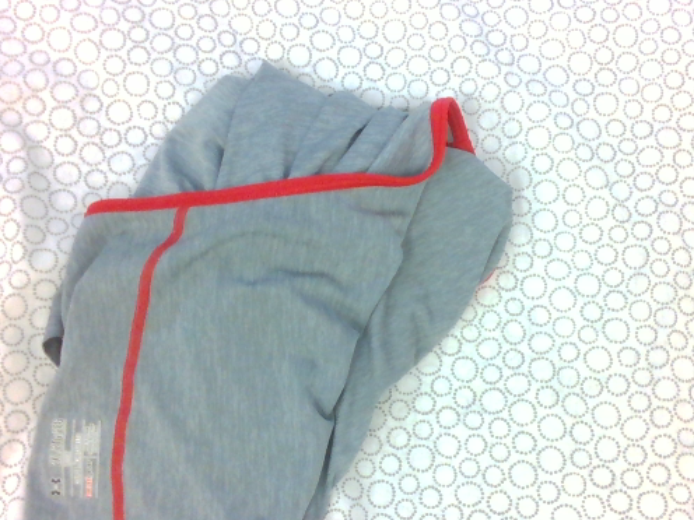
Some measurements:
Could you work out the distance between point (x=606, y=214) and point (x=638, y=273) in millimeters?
27 millimetres

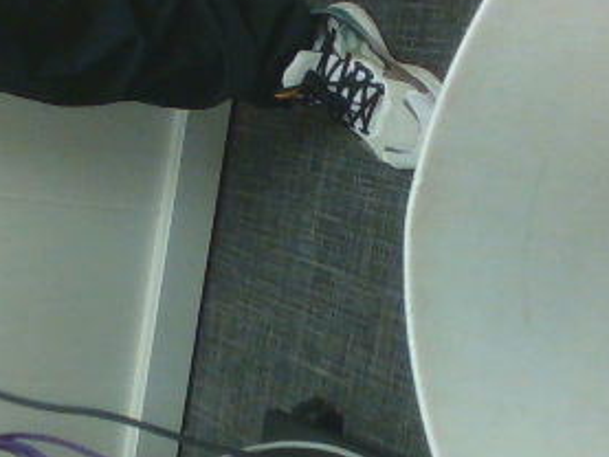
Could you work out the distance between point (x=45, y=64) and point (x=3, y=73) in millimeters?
46 millimetres

